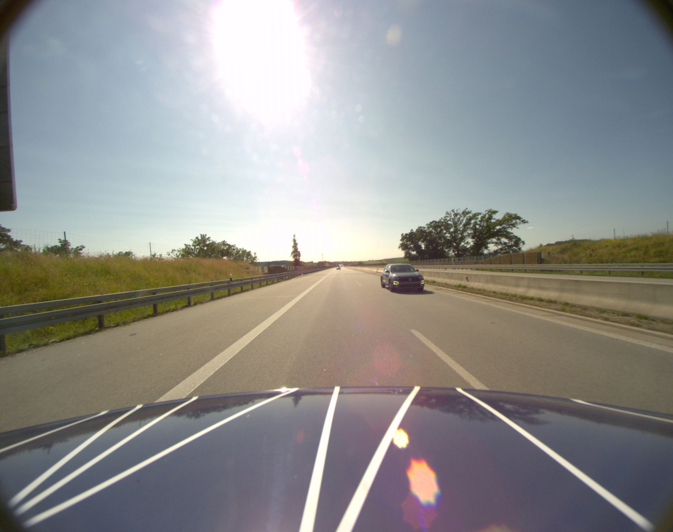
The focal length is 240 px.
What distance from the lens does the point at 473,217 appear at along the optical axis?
67.0 metres

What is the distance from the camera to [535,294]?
853cm

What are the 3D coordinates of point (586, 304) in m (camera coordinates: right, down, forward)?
(7.09, 1.01, 6.72)

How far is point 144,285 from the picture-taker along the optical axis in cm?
1238

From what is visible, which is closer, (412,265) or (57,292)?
(57,292)

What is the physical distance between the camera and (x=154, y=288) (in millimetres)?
12980

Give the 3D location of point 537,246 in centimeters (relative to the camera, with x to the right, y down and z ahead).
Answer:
(2792, -313, 3308)

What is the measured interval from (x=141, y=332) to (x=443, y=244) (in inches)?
3152

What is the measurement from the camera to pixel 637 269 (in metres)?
16.5

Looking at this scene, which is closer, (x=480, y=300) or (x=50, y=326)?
(x=50, y=326)

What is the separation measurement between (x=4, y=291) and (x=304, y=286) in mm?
14567

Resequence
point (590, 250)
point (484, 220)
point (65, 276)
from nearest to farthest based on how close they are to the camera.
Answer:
1. point (65, 276)
2. point (590, 250)
3. point (484, 220)

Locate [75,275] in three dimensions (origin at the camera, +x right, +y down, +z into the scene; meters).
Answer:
(-11.62, 0.32, 10.48)

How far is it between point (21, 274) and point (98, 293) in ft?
7.01

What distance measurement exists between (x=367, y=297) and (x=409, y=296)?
2.04 metres

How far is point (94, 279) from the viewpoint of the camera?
35.7 feet

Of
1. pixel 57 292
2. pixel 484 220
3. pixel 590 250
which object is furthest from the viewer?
pixel 484 220

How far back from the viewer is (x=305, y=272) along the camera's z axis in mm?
46209

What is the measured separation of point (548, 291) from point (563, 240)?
93.2 feet

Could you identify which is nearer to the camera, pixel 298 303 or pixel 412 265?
pixel 298 303

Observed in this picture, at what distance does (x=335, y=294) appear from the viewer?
13684mm

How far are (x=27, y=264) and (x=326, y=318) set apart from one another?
1279 centimetres

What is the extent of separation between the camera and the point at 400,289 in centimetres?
1468
